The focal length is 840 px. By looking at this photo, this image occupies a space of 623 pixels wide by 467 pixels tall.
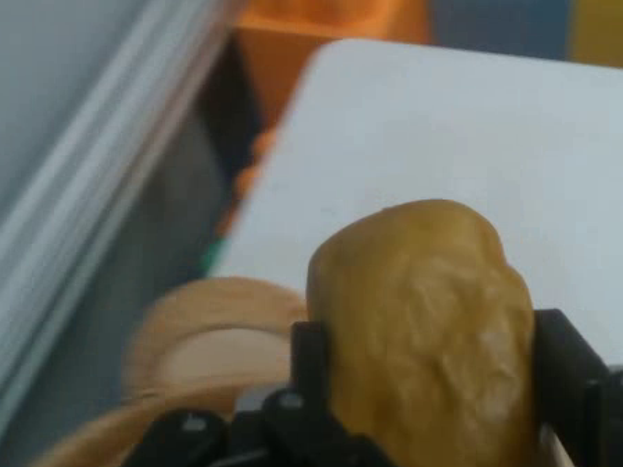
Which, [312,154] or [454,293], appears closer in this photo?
[454,293]

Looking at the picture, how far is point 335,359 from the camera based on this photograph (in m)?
0.171

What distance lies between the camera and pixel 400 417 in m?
0.162

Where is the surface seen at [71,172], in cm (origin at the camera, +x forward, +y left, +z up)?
(55.7, 16.1, 4.1)

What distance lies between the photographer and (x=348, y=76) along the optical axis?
23.21 inches

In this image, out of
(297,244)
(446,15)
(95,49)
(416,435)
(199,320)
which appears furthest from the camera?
(446,15)

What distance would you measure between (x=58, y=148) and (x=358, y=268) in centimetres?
44.1

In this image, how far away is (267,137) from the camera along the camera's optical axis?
0.985 metres

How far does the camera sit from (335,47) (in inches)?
23.88

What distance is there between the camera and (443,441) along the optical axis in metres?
0.161

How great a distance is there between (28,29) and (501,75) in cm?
32.0

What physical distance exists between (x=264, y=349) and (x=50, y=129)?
1.064 ft

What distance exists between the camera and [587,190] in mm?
505

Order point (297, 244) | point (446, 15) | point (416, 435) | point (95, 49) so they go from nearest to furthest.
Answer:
point (416, 435), point (297, 244), point (95, 49), point (446, 15)

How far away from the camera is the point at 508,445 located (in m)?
0.162

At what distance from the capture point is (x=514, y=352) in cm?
16.8

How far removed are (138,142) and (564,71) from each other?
29.1 centimetres

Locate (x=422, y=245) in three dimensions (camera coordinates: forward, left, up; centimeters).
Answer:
(17.6, -2.3, -0.3)

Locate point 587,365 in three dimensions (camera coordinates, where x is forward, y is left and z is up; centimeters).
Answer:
(15.5, -5.0, -2.4)

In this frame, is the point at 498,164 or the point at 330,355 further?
the point at 498,164

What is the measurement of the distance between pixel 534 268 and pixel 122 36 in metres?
0.372

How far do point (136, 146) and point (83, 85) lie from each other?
0.275ft

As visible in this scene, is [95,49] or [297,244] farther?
[95,49]
